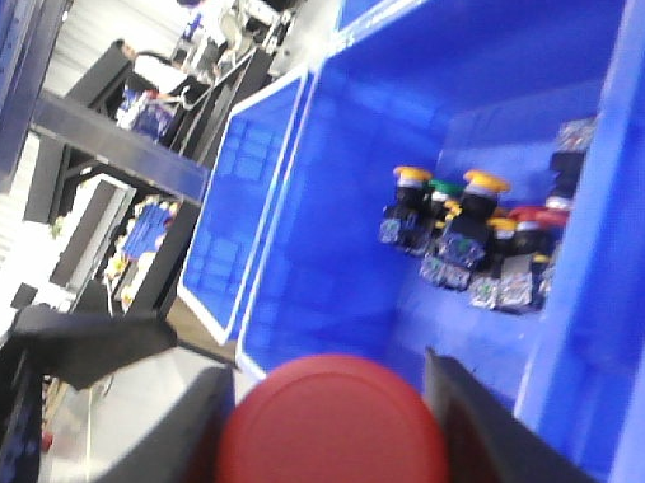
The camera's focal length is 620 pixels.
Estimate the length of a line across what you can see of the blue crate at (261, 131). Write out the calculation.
Real size ~ 32.7 cm
Edge pixels: (203, 323), (275, 82)
Size in the image = sqrt((275 - 203)**2 + (323 - 82)**2) = 252 px
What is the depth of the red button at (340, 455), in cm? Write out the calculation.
Real size ~ 3.5 cm
Edge pixels: (219, 455), (445, 455)
Size in the image = 445 - 219 = 226 px
Distance from the camera = focal length * real size / size in the image = 620 * 3.5 / 226 = 9.6 cm
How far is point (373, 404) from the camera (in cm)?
10.2
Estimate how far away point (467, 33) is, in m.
0.475
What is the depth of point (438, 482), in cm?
9.6
